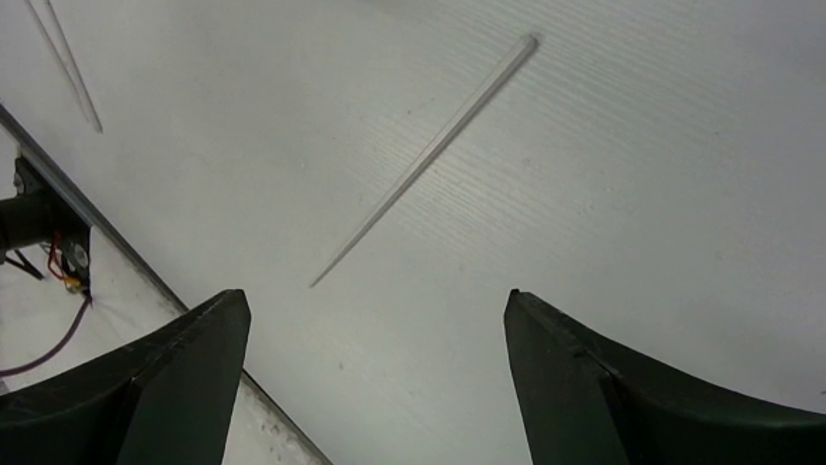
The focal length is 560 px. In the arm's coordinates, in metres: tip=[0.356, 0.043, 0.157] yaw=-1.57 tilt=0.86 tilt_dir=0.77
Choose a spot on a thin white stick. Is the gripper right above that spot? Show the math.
Thin white stick: pixel (527, 43)
Going straight down, the gripper lands at: (580, 197)
Error right in the picture ≈ -0.030 m
Error up in the picture ≈ 0.070 m
Picture right, in the arm's axes = (cos(yaw), sin(yaw)) = (cos(-1.57), sin(-1.57)) = (0.001, -1.000)
Picture up, in the arm's axes = (-sin(yaw), cos(yaw)) = (1.000, 0.001)
Move = error right × picture right + error up × picture up = -0.030 × (0.001, -1.000) + 0.070 × (1.000, 0.001) = (0.070, 0.030) m
Target = tip + move = (0.356, 0.043) + (0.070, 0.030) = (0.426, 0.073) m
Distance to move = √(0.070² + 0.030²) = 0.076 m
Lined up (within 0.02 m)? 0.076 ≥ 0.02, so no
